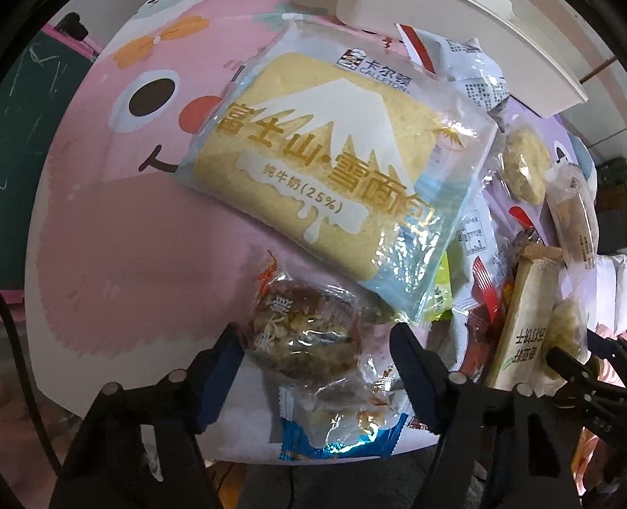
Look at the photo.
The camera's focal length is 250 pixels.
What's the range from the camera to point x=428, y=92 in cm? 10.4 centimeters
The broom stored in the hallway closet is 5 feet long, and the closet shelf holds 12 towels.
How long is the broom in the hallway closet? The broom in the hallway closet is 5 feet long.
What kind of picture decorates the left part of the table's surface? A pink cartoon animal face
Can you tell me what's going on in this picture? Black gripper fingers hover over a cartoon-printed table covered with assorted packaged snacks, with part of a white container at the top.
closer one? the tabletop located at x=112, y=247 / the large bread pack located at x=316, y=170 the large bread pack
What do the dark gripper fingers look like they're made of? Black plastic
